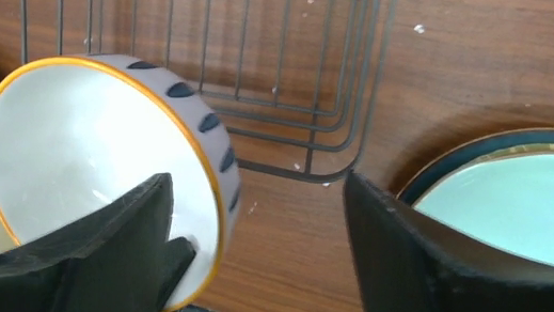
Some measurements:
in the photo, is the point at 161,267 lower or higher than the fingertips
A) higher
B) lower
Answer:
B
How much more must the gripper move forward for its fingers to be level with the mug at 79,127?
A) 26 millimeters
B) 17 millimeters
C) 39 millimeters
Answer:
C
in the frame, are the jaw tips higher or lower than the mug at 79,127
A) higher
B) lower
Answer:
B
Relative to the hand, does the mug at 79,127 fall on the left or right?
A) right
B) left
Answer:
B
